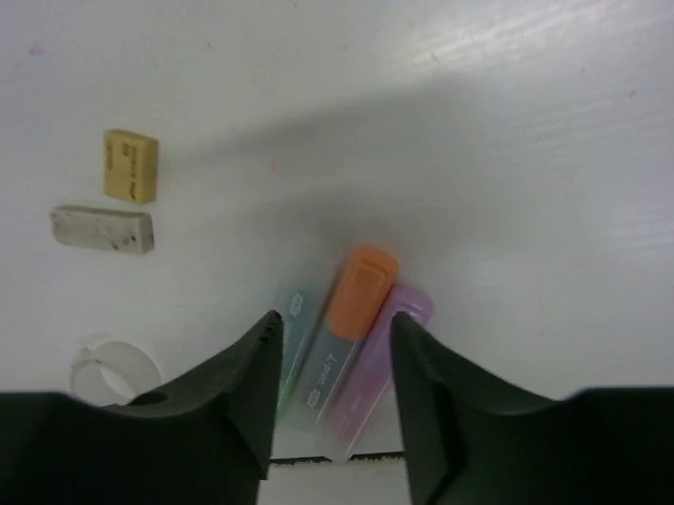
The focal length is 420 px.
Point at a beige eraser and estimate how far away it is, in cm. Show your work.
Pixel: (132, 153)
Endpoints: (128, 200), (132, 132)
Span in the image = sqrt((132 - 128)^2 + (200 - 132)^2) = 68 px
Physical span ≈ 3.2 cm
Distance = focal length * physical span / span in the image = 420 * 3.2 / 68 = 19.8 cm
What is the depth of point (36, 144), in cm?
21.3
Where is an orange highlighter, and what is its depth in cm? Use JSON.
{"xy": [371, 270], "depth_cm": 18.5}
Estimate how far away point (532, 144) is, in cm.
16.8
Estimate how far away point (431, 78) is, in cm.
16.6
